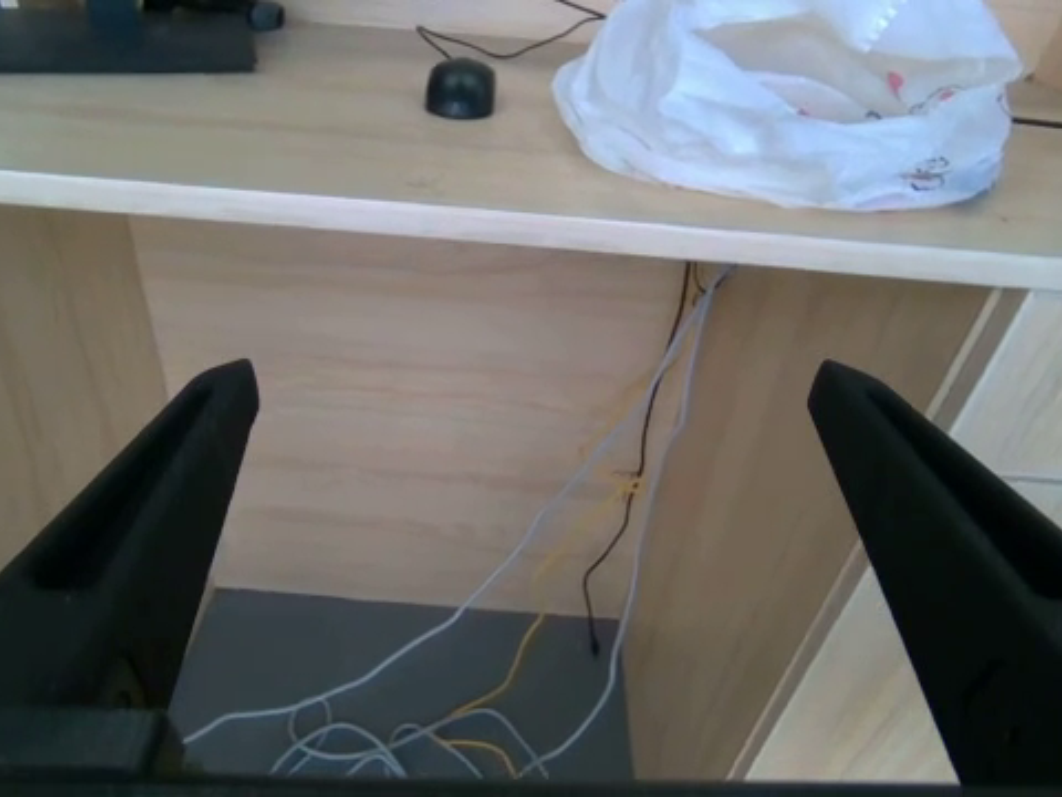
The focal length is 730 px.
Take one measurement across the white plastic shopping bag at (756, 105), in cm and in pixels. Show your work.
True size ~ 27.2 cm
Edge pixels: (558, 105), (1005, 105)
Apparent size = 1005 - 558 = 447 px
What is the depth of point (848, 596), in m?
0.526
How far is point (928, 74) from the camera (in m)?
0.518
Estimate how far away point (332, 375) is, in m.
0.965
